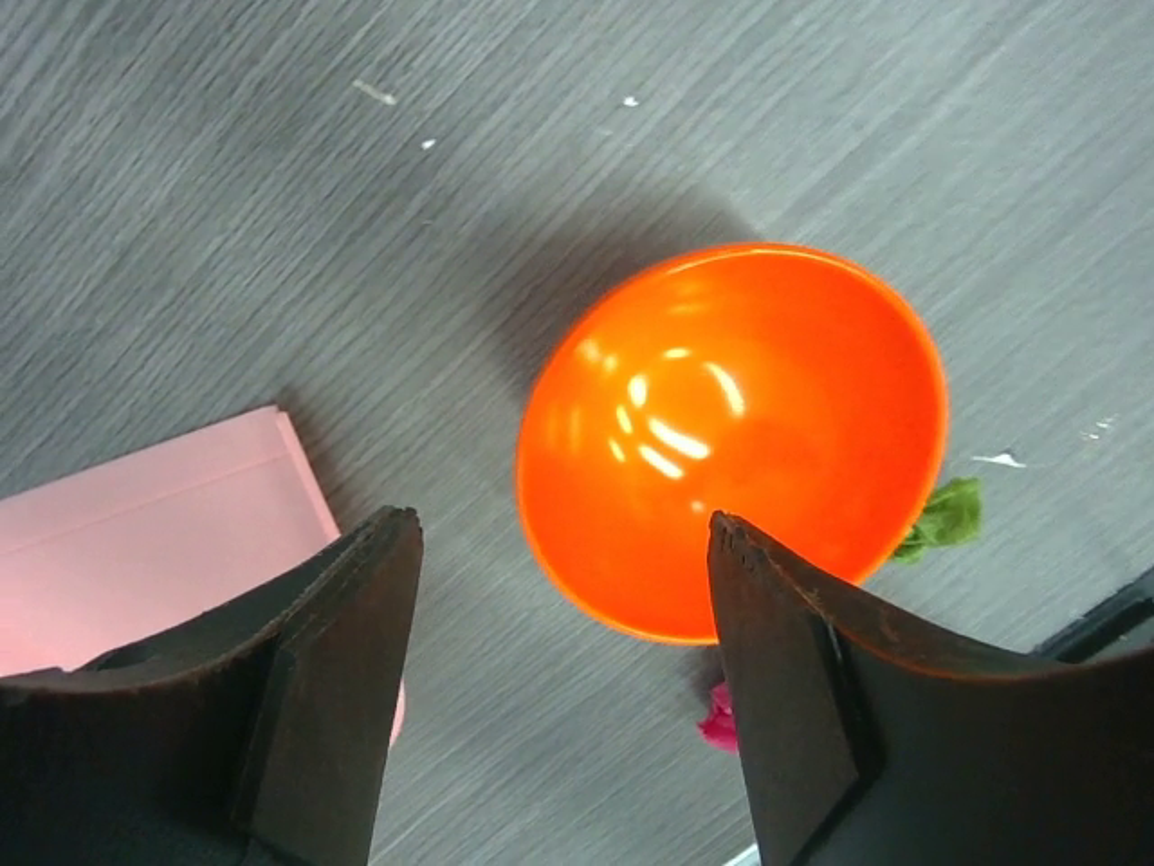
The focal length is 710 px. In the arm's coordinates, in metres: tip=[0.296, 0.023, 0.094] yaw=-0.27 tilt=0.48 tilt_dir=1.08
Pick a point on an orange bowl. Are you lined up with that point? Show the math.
Orange bowl: pixel (760, 383)
Going straight down, the gripper lands at: (548, 455)
Error right in the picture ~ 0.061 m
Error up in the picture ~ 0.011 m
Picture right, in the arm's axes = (cos(yaw), sin(yaw)) = (cos(-0.27), sin(-0.27)) = (0.964, -0.267)
Picture up, in the arm's axes = (-sin(yaw), cos(yaw)) = (0.267, 0.964)
Move = error right * picture right + error up * picture up = 0.061 * (0.964, -0.267) + 0.011 * (0.267, 0.964) = (0.062, -0.006) m
Target = tip + move = (0.296, 0.023) + (0.062, -0.006) = (0.358, 0.017) m
Length of the move = sqrt(0.062**2 + (-0.006)**2) = 0.062 m
Lined up (within 0.02 m)? 0.062 >= 0.02, so no
